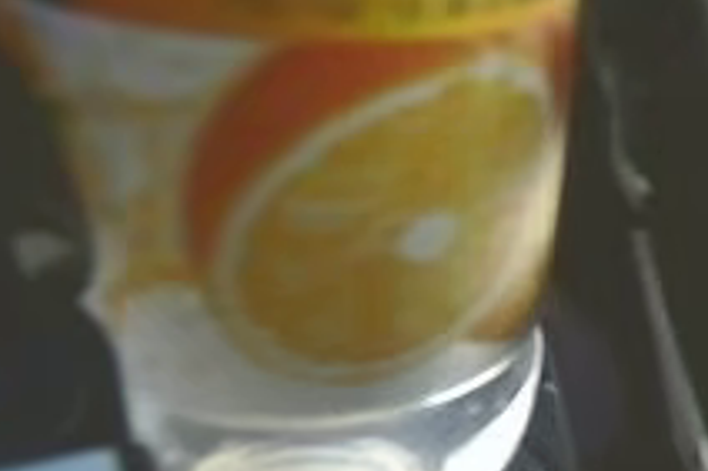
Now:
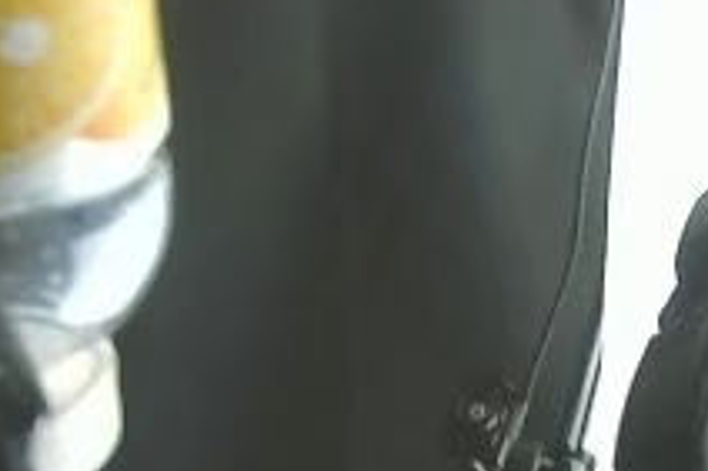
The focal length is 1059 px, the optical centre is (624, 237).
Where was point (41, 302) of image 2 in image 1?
out of view
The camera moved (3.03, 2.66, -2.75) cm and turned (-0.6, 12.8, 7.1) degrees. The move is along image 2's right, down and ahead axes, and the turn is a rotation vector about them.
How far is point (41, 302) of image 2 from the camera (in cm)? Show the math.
Match in image 1: out of view, so can't triangulate
Estimated depth ≈ 14.4 cm
